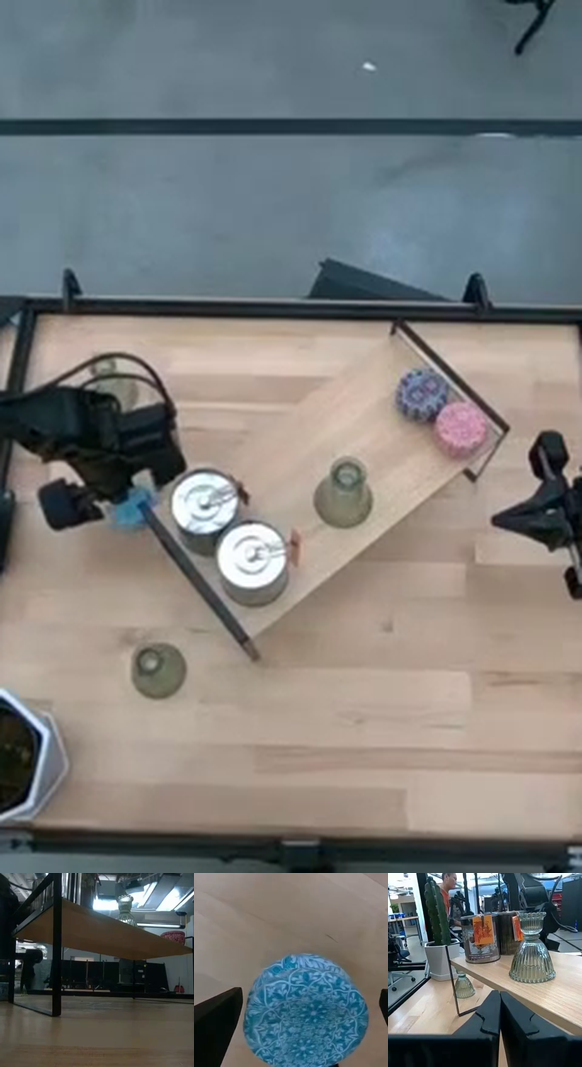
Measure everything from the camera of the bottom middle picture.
How far the fingers are from the blue patterned puck at column 305, row 1011, in inches?
-> 0.9 inches.
